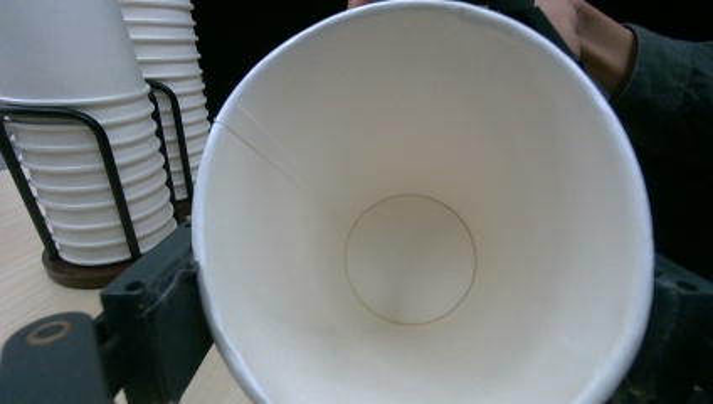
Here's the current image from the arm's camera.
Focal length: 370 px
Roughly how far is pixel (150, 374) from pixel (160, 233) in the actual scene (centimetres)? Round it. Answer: around 26 centimetres
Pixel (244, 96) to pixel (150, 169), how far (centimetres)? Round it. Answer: around 23 centimetres
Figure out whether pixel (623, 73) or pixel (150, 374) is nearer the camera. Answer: pixel (150, 374)
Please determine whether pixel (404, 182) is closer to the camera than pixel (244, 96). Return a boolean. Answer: false
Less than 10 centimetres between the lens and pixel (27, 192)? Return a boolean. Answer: false
